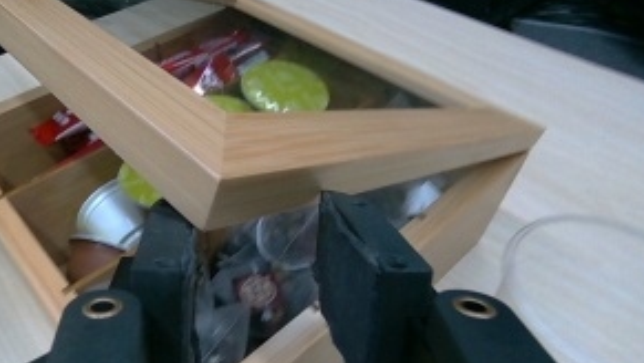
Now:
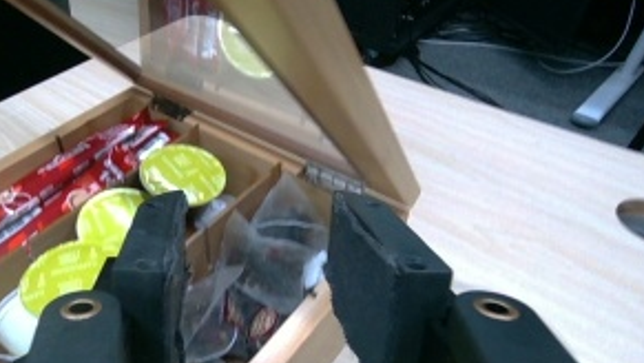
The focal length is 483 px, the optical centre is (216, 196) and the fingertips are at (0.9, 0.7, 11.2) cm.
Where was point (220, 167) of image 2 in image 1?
[323, 88]
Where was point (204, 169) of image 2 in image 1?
[307, 87]
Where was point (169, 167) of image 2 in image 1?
[271, 80]
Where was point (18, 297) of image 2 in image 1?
[112, 189]
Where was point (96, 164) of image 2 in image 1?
[196, 72]
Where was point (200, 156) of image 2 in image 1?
[303, 74]
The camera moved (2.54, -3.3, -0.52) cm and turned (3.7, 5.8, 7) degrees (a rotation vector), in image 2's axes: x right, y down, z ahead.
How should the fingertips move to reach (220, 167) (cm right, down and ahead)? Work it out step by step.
Same point in image 1: (323, 88)
Lens distortion: small
With the camera's turn undone = (323, 88) rotated by (-3.7, -5.8, -7) degrees = (260, 113)
Shift in y = 113 − 167 = -54 px
Pixels from centre = 113 − 196 = -83 px
Depth = (focal length × move down − pixels from centre × move ahead) ÷ shift = (483 × (-3.3) − (-83) × (-0.52)) ÷ (-54) = (-1593.9 − 43.16) ÷ (-54) = -1637.06 ÷ (-54) = 30.3 cm
Right of the camera = (x − centre x) × depth ÷ focal length = (220 − 216) × 30.3 ÷ 483 = 0.3 cm
Down from the camera = (y − centre y) × depth ÷ focal length = (167 − 196) × 30.3 ÷ 483 = -1.8 cm
From the fingertips = (right, down, depth) − fingertips = (0.3, -1.8, 30.3) − (0.9, 0.7, 11.2) = (-0.6, -2.5, 19.1) cm
Between the fingers? no
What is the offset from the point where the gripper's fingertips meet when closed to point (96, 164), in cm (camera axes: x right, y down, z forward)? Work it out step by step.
Same point in image 1: (196, 72)
Lens distortion: small
With the camera's turn undone = (196, 72) rotated by (-3.7, -5.8, -7) degrees = (134, 110)
Shift in y = 110 − 164 = -54 px
Pixels from centre = 110 − 196 = -86 px
Depth = (focal length × move down − pixels from centre × move ahead) ÷ shift = (483 × (-3.3) − (-86) × (-0.52)) ÷ (-54) = (-1593.9 − 44.72) ÷ (-54) = -1638.62 ÷ (-54) = 30.3 cm
Right of the camera = (x − centre x) × depth ÷ focal length = (96 − 216) × 30.3 ÷ 483 = -7.5 cm
Down from the camera = (y − centre y) × depth ÷ focal length = (164 − 196) × 30.3 ÷ 483 = -2.0 cm
From the fingertips = (right, down, depth) − fingertips = (-7.5, -2.0, 30.3) − (0.9, 0.7, 11.2) = (-8.4, -2.7, 19.1) cm
Between the fingers? no
